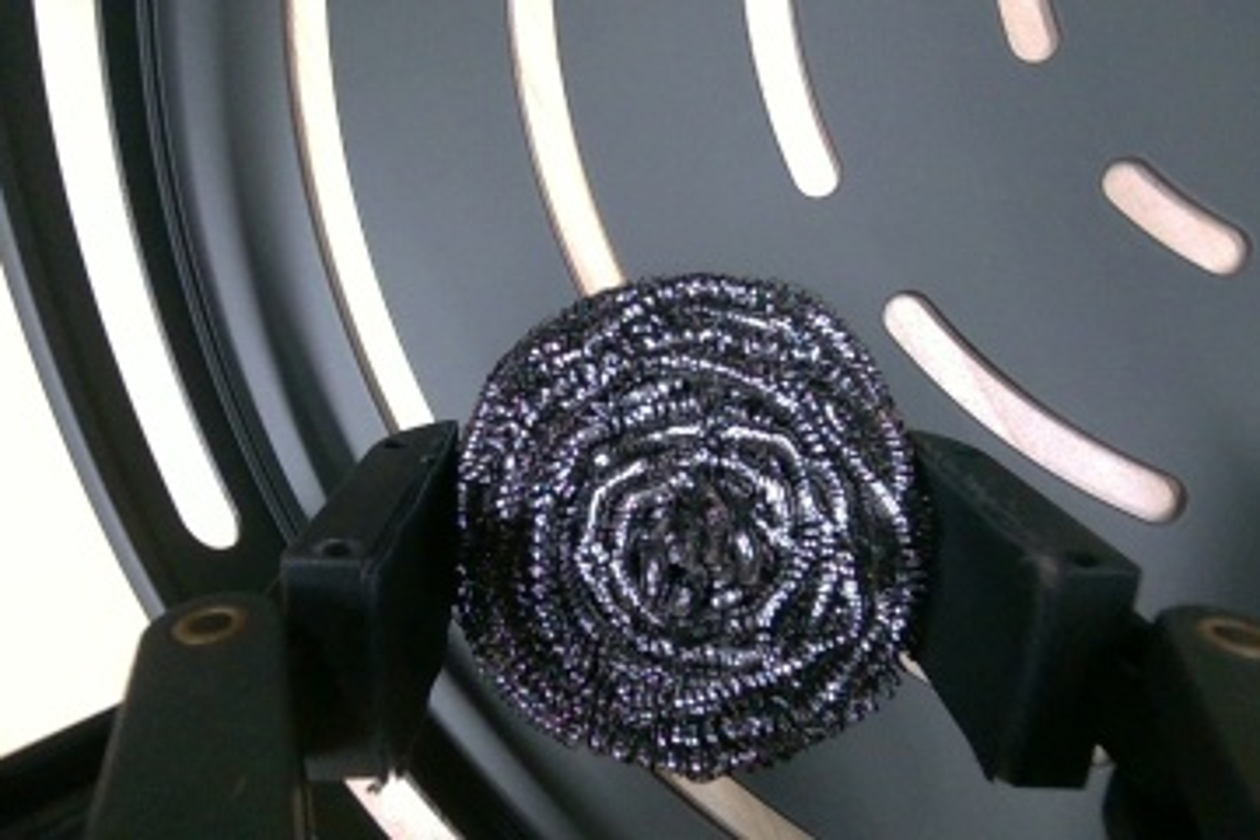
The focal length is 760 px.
The real-world width of the round steel-wool scourer is close to 45 millimeters.
